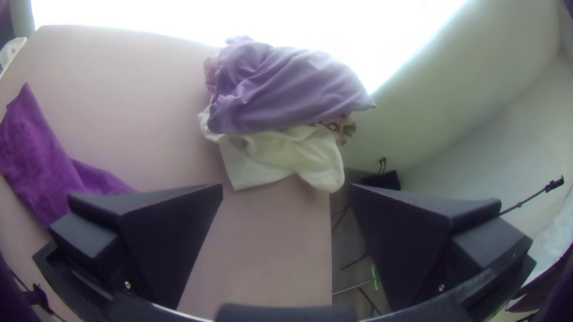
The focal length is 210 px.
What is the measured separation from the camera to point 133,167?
0.285 metres

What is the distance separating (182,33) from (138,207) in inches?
23.95

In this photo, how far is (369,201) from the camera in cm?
8.3

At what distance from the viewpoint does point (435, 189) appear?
1246mm

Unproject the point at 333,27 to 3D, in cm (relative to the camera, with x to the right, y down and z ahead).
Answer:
(15.4, -36.4, 60.3)

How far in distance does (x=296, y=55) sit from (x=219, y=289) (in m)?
0.426

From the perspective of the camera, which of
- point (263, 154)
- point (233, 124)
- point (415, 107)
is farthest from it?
point (415, 107)

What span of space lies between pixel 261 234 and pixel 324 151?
7.58 inches

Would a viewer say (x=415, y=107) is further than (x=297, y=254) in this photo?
Yes

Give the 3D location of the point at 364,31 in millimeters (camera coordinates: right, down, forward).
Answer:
(265, -360, 601)

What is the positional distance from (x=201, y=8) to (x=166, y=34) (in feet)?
0.493

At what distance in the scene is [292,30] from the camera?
0.613 meters

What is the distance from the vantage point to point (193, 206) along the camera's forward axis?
74 millimetres

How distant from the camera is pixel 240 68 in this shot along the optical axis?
1.057ft

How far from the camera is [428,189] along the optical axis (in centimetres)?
130.8

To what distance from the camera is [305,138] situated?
1.251 feet

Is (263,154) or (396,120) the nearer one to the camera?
(263,154)

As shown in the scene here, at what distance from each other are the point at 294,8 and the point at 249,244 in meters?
0.634

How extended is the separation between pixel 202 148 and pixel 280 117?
16.0 cm

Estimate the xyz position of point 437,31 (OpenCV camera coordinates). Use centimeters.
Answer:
(55.4, -39.0, 52.9)

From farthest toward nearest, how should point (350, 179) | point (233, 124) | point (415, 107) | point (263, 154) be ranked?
point (350, 179), point (415, 107), point (263, 154), point (233, 124)

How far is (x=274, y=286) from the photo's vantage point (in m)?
0.287

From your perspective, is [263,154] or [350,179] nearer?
[263,154]
